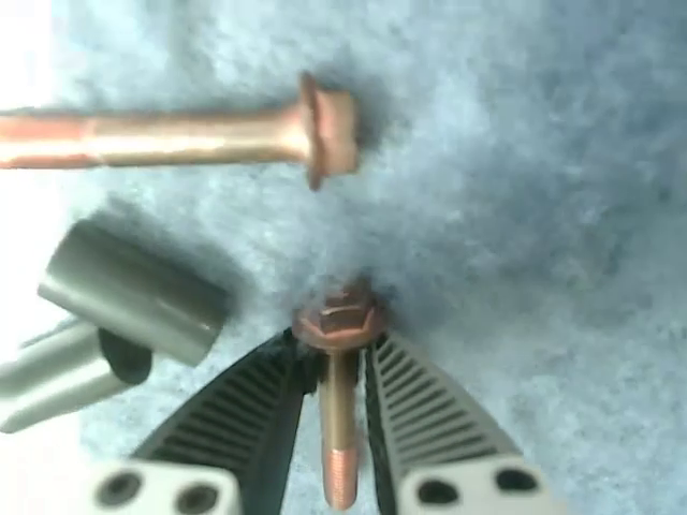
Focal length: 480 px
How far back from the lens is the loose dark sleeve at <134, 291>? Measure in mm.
The depth is 102 mm.
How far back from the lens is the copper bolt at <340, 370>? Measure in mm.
The depth is 115 mm.
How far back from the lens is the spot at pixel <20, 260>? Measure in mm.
The depth is 107 mm.
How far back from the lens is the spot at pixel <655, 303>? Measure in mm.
The depth is 125 mm.
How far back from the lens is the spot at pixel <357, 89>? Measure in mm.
The depth is 94 mm.
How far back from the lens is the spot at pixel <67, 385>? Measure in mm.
The depth is 110 mm.
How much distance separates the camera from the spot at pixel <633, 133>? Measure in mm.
Somewhere near 103 mm.
